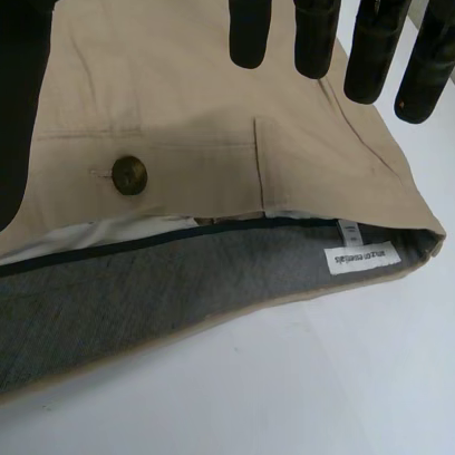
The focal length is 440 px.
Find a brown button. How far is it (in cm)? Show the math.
Pixel: (128, 174)
Opposite edges: (110, 175), (146, 175)
Size in the image = 146 - 110 = 36 px
Actual size ≈ 1.7 cm
Distance from the camera = focal length · actual size / size in the image = 440 · 1.7 / 36 = 20.8 cm
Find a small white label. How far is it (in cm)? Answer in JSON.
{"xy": [361, 258], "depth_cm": 29.4}
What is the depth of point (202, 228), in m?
0.235
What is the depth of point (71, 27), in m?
0.249
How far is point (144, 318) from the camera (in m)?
0.190
